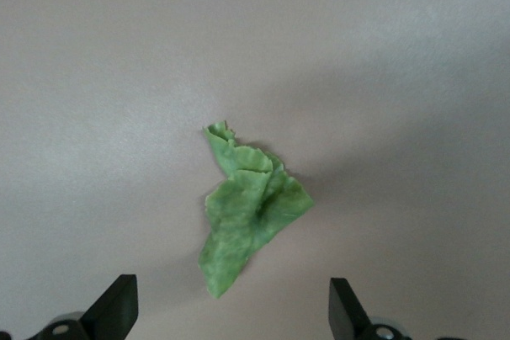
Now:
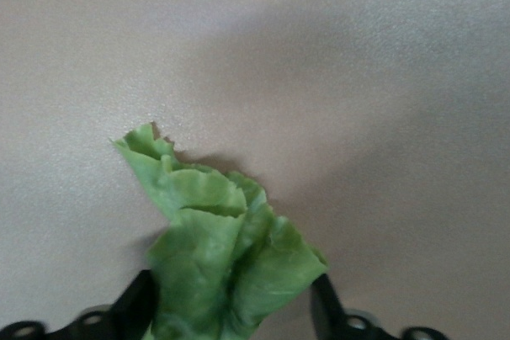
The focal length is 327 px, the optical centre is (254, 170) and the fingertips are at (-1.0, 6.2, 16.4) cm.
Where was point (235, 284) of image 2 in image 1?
[263, 212]
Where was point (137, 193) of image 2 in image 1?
[210, 160]
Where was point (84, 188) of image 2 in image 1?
[179, 155]
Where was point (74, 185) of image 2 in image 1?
[174, 152]
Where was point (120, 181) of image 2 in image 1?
[201, 152]
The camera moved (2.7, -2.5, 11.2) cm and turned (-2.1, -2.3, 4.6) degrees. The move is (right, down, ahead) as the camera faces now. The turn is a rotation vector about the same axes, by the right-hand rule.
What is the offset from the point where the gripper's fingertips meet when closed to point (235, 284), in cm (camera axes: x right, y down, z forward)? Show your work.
Match in image 1: (263, 212)
Lens distortion: small
Corrected for the turn = (263, 212) rotated by (2.1, 2.3, -4.6) degrees = (279, 199)
Parallax in y = 199 - 284 = -85 px
Pixels from centre = 199 - 170 = 29 px
Depth = (focal length * move down - pixels from centre * move ahead) / parallax = (327 * (-2.5) - 29 * 11.2) / (-85) = (-817.5 - 324.8) / (-85) = -1142.3 / (-85) = 13.4 cm
Right of the camera = (x - centre x) * depth / focal length = (235 - 254) * 13.4 / 327 = -0.8 cm
Down from the camera = (y - centre y) * depth / focal length = (284 - 170) * 13.4 / 327 = 4.7 cm
From the fingertips = (right, down, depth) - fingertips = (-0.8, 4.7, 13.4) - (-1.0, 6.2, 16.4) = (0.2, -1.5, -3.0) cm
If I closed now, would that point be between the fingertips? maybe
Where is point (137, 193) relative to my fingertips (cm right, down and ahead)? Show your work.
Match in image 1: (210, 160)
Lens distortion: small
Corrected for the turn = (210, 160) rotated by (2.1, 2.3, -4.6) degrees = (222, 151)
Parallax in x = 222 - 137 = 85 px
Pixels from centre = 222 - 254 = -32 px
Depth = (focal length * move right - pixels from centre * move ahead) / parallax = (327 * 2.7 - (-32) * 11.2) / 85 = (882.9 - (-358.4)) / 85 = 1241.3 / 85 = 14.6 cm
Right of the camera = (x - centre x) * depth / focal length = (137 - 254) * 14.6 / 327 = -5.2 cm
Down from the camera = (y - centre y) * depth / focal length = (193 - 170) * 14.6 / 327 = 1.0 cm
From the fingertips = (right, down, depth) - fingertips = (-5.2, 1.0, 14.6) - (-1.0, 6.2, 16.4) = (-4.2, -5.2, -1.8) cm
If I closed now, would that point be between the fingertips? no
